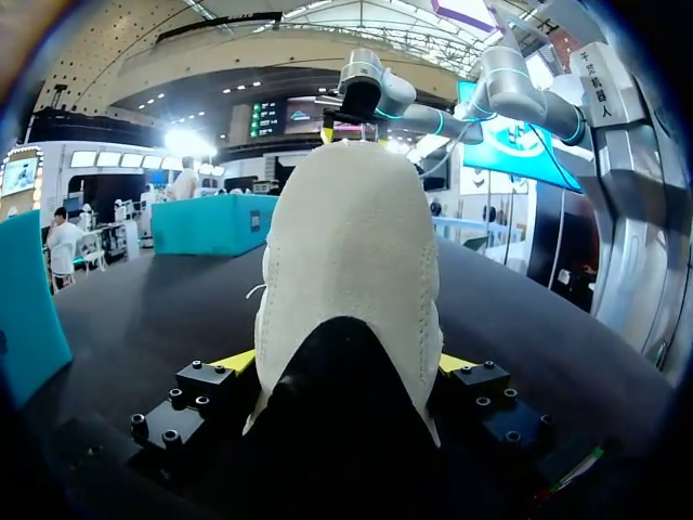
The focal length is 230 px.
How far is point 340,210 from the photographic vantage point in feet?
0.231

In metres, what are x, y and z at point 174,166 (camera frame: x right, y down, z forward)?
(-4.472, -2.619, 4.395)

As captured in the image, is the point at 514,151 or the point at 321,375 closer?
the point at 321,375

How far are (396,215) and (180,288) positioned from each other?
1.099 ft

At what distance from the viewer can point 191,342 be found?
164mm

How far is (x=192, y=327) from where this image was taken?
18.7 centimetres

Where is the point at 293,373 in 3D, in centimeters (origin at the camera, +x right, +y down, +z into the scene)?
(-1.6, 3.4, 6.5)

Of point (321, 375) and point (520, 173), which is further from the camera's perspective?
point (520, 173)

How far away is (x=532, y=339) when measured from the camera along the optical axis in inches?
6.85

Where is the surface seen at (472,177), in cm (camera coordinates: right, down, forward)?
(248.7, -171.5, 370.7)

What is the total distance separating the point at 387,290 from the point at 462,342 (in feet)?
0.540

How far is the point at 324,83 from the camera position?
446.3 cm

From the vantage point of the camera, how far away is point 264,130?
4.933 meters

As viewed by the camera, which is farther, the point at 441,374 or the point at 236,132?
the point at 236,132

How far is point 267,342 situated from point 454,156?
548.3cm

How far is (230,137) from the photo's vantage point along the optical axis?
4.847 metres

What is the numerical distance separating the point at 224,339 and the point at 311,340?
15.5cm

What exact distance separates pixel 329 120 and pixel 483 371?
44.7cm

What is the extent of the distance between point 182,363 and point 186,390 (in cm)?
10.6

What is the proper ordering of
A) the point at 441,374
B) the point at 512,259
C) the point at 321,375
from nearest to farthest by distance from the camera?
the point at 321,375, the point at 441,374, the point at 512,259

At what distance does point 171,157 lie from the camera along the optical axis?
4.264 meters

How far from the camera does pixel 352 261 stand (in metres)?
0.069

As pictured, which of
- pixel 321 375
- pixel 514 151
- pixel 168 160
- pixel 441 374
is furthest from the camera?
pixel 168 160
